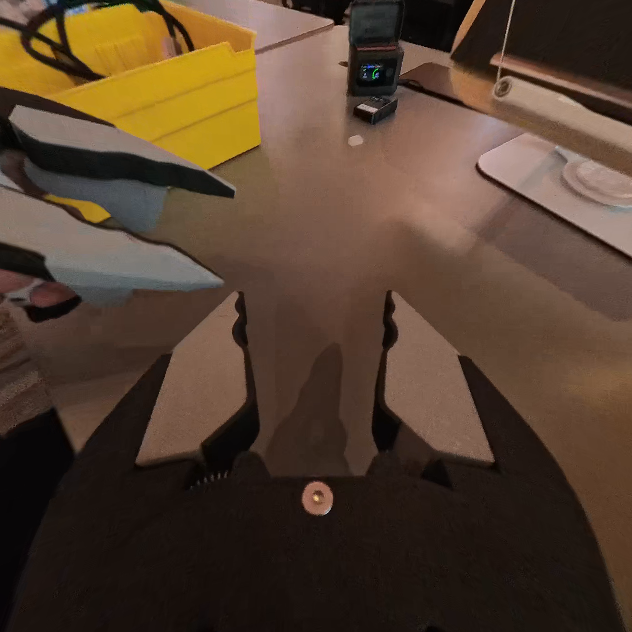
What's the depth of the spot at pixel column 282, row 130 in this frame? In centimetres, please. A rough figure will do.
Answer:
Maybe 37 centimetres.
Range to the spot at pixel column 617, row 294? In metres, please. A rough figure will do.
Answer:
The camera is 0.22 metres from the spot at pixel column 617, row 294.
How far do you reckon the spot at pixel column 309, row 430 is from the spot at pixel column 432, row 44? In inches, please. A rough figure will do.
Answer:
About 90 inches apart.
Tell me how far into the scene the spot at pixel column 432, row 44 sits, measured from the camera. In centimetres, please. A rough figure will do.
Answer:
157 centimetres from the camera.
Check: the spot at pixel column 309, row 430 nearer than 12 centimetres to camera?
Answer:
no
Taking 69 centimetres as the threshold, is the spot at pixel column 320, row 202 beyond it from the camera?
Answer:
no
